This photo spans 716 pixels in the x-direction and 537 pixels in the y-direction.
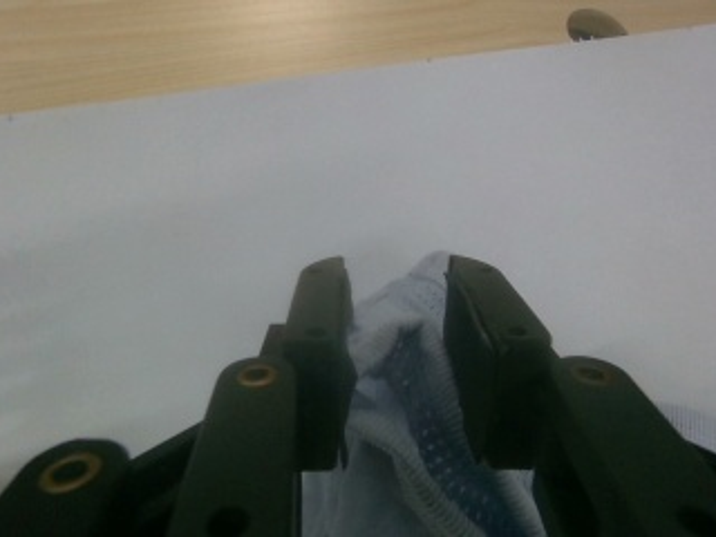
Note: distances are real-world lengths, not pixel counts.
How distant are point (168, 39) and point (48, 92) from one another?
0.220 feet

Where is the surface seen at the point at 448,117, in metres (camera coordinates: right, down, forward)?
(0.047, -0.078, 0.252)

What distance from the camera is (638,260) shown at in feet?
0.811

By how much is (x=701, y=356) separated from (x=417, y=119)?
0.592ft

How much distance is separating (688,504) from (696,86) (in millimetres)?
343

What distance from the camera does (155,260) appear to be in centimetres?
19.3

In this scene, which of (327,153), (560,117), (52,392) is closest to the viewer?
(52,392)

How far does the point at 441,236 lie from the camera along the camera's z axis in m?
0.227

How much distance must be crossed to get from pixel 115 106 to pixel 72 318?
0.097m

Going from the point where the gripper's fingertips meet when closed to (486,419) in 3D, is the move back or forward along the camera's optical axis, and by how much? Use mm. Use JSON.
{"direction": "back", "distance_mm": 38}

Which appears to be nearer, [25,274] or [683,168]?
[25,274]

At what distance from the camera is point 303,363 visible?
0.075 meters

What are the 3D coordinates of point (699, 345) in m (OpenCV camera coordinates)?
(0.166, 0.038, 0.238)

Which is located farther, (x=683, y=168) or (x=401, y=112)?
(x=683, y=168)

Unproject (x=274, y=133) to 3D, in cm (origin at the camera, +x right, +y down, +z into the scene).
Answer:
(-3.9, -6.3, 22.5)

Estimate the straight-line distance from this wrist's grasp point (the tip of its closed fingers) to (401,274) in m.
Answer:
0.103

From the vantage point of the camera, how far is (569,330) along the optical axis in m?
0.225

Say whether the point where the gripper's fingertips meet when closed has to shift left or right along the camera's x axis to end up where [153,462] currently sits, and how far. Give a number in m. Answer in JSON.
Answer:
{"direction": "left", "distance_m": 0.033}

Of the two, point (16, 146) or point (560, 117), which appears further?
point (560, 117)

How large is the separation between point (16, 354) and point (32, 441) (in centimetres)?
3.1

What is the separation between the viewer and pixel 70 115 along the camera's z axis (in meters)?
0.206

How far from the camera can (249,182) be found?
21.4 cm

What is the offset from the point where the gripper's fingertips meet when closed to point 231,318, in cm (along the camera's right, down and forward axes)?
(-5.8, 1.3, 7.9)

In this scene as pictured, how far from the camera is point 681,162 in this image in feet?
0.916

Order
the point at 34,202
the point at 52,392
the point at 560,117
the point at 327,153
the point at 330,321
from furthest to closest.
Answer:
the point at 560,117 → the point at 327,153 → the point at 34,202 → the point at 52,392 → the point at 330,321

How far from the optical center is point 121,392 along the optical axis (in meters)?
0.175

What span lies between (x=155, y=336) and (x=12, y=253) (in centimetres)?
6.3
